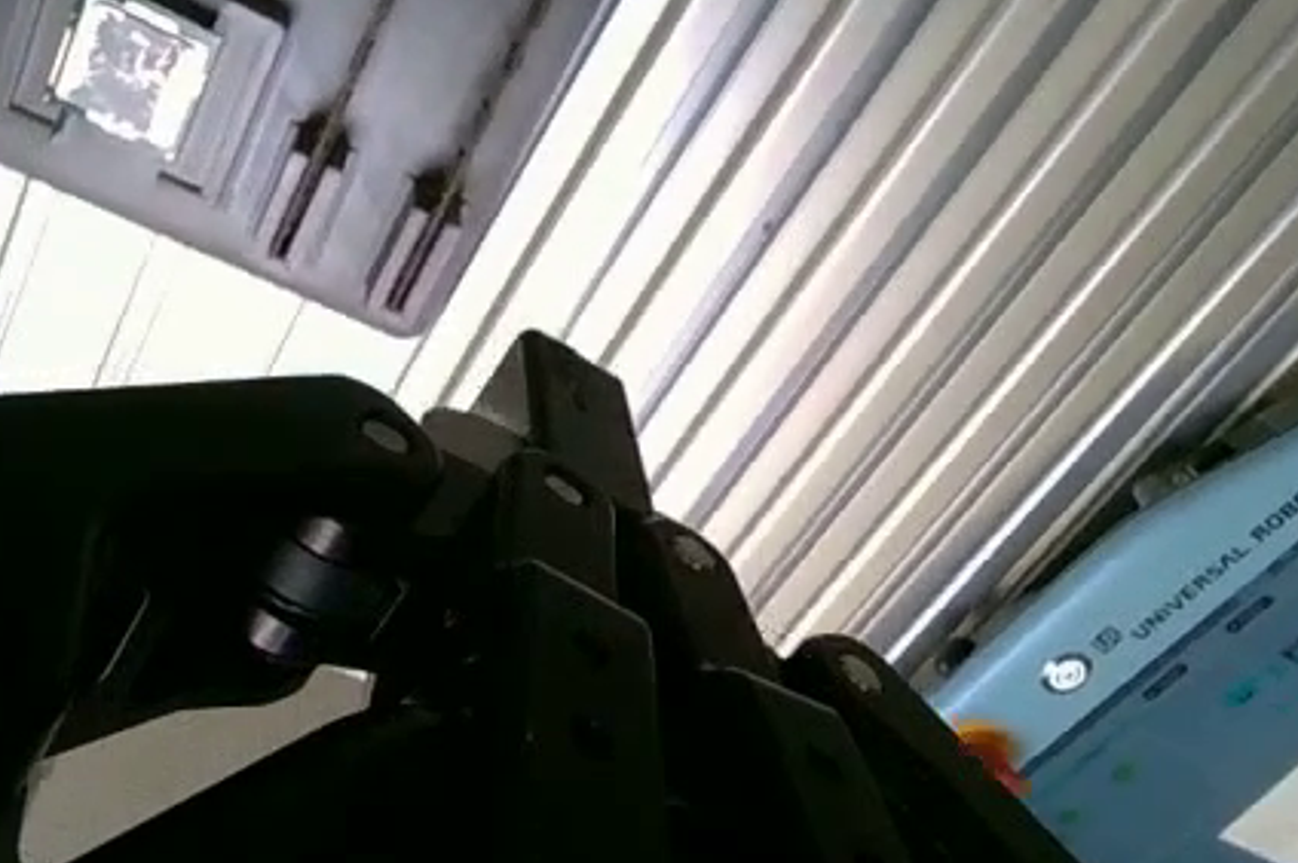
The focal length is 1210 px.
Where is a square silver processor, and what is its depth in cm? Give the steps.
Location: (136, 62)
Endpoints: (66, 38), (196, 100)
Apparent span = √((196 - 66)² + (100 - 38)²) = 144 px
True span ≈ 3.6 cm
Distance = focal length × true span / apparent span = 1210 × 3.6 / 144 = 30.2 cm
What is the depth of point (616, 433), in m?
0.15
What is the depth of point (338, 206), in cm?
35.0
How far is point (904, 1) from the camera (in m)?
0.33
